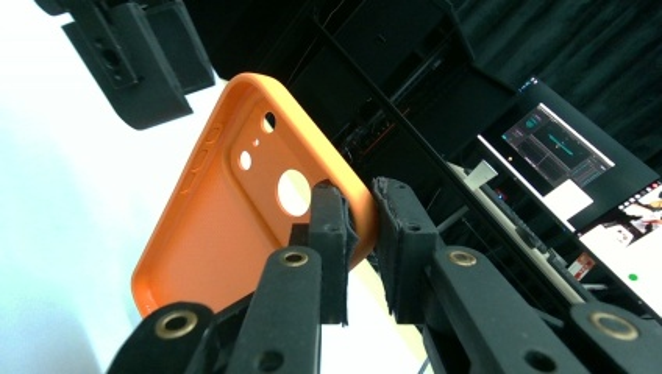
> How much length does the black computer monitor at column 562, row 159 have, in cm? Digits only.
56.1
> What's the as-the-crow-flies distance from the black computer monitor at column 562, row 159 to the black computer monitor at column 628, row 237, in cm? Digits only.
36.3
